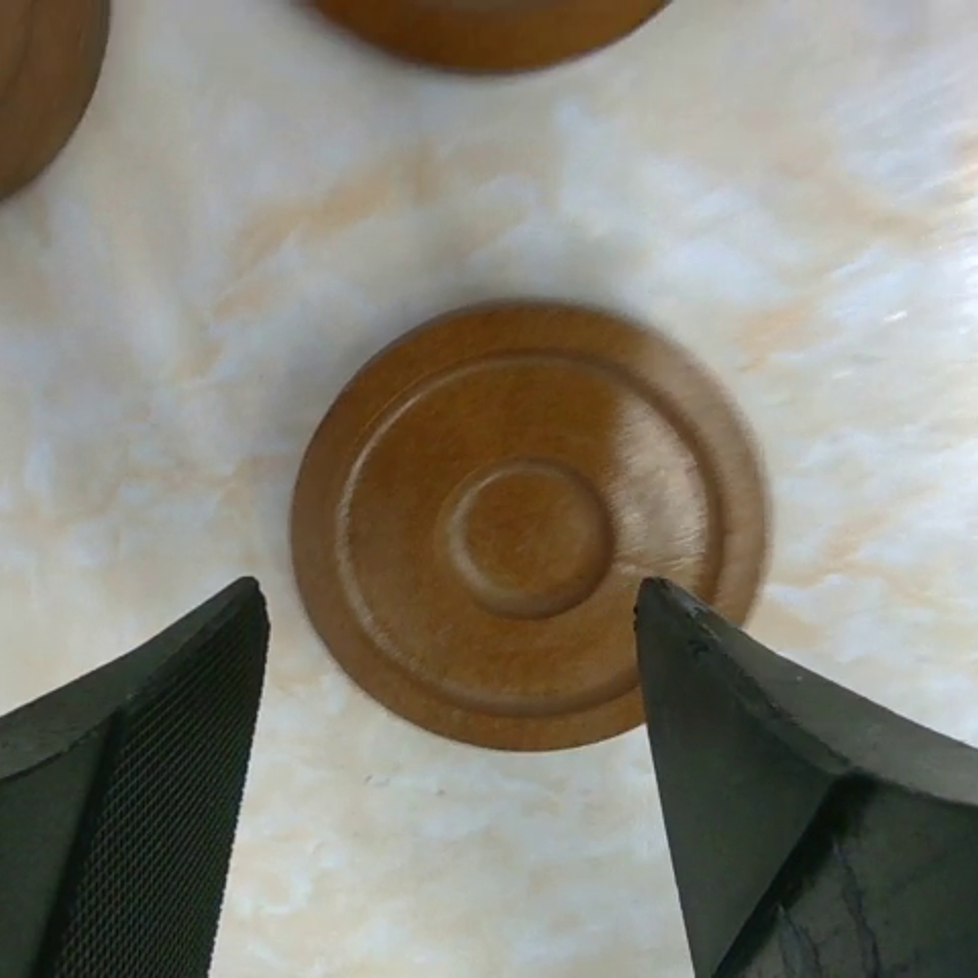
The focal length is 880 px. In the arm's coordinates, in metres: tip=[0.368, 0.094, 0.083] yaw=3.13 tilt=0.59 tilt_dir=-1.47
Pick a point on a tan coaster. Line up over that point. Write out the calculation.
Tan coaster: at (528, 473)
Spot straight below the gripper: (469, 507)
Gap right in the image ~ 0.014 m
Gap up in the image ~ 0.008 m
Image right, in the arm's axes = (cos(yaw), sin(yaw)) = (cos(3.13), sin(3.13)) = (-1.000, 0.012)
Image up, in the arm's axes = (-sin(yaw), cos(yaw)) = (-0.012, -1.000)
Move = gap right * image right + gap up * image up = 0.014 * (-1.000, 0.012) + 0.008 * (-0.012, -1.000) = (-0.014, -0.008) m
New position = tip + move = (0.368, 0.094) + (-0.014, -0.008) = (0.354, 0.086) m
Distance to move = sqrt((-0.014)**2 + (-0.008)**2) = 0.016 m
Lined up already (within 0.02 m)? 0.016 < 0.02, so yes
